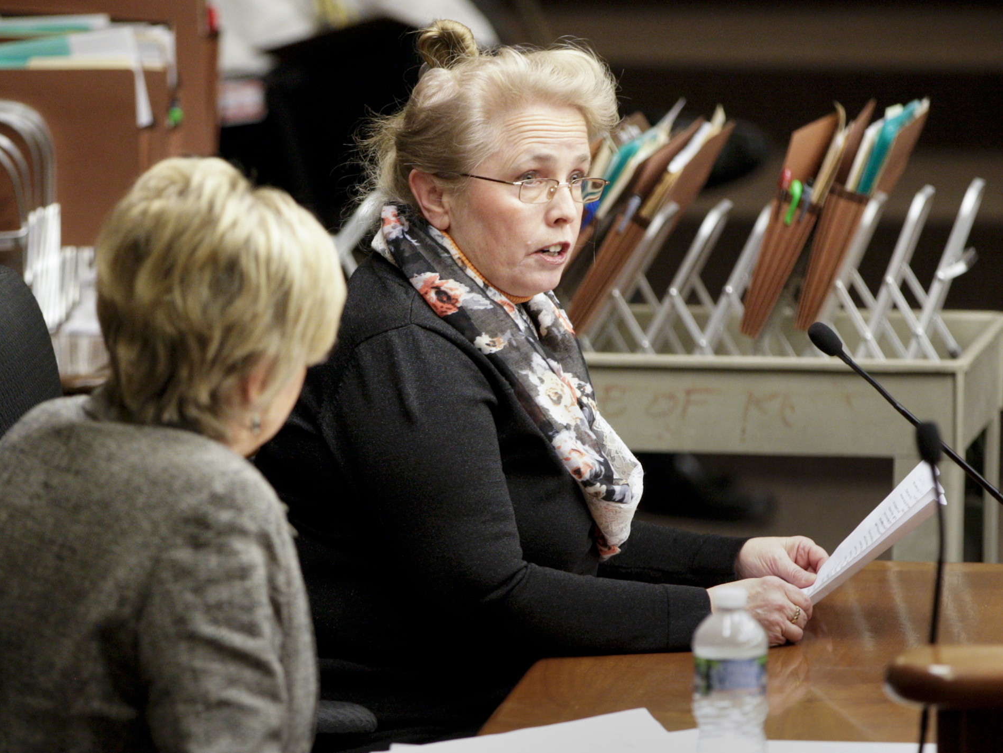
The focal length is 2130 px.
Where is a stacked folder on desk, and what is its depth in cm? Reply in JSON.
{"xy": [827, 202], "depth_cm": 310.6}
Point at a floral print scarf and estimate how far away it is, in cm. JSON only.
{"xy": [526, 364], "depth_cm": 222.6}
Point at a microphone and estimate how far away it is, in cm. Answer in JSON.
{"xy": [931, 458], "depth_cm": 179.1}
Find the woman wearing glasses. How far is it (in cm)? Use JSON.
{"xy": [482, 428], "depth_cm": 211.1}
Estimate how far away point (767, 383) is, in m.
3.031
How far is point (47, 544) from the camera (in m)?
1.660
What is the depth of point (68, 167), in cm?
311.4
